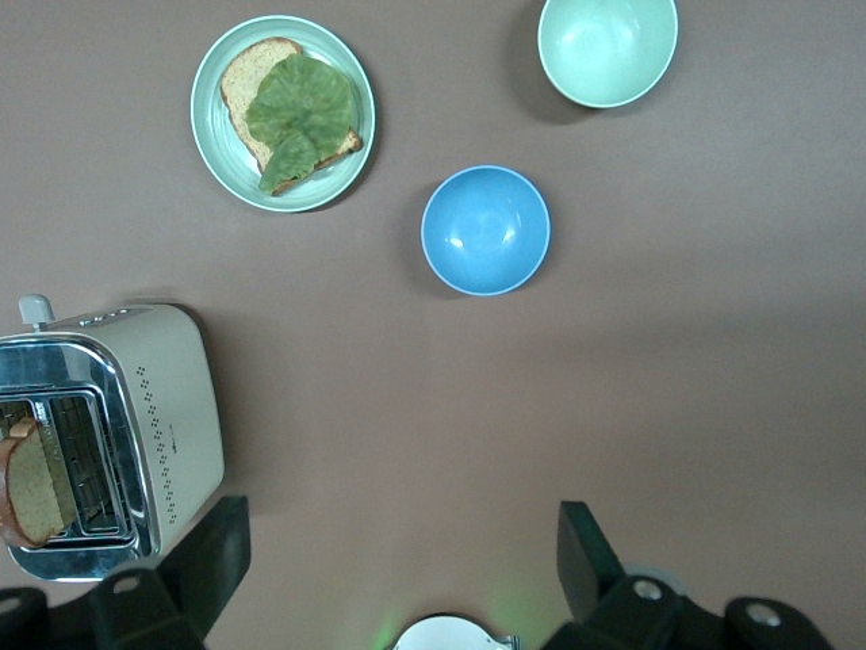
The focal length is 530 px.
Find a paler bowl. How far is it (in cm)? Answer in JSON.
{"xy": [609, 48], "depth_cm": 54.8}
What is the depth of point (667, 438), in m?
0.651
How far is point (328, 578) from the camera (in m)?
0.707
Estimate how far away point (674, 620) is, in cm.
9.7
